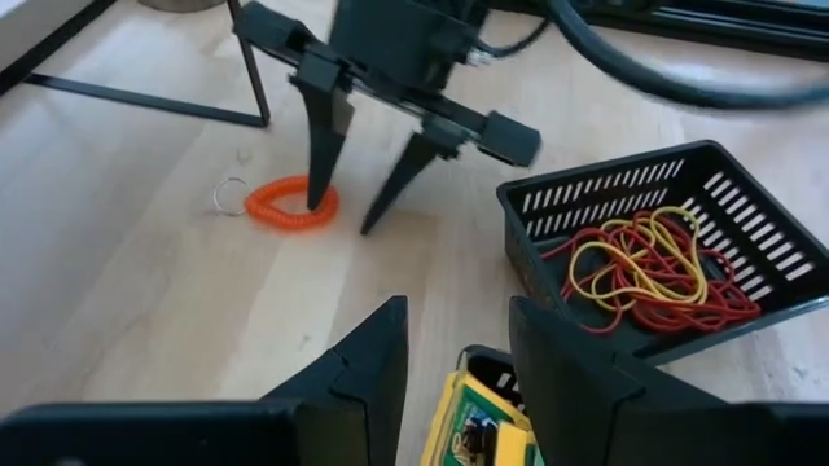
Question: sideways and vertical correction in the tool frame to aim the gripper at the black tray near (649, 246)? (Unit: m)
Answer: 0.135 metres to the right, then 0.040 metres down

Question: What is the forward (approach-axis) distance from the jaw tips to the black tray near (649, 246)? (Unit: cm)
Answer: around 14.8 centimetres

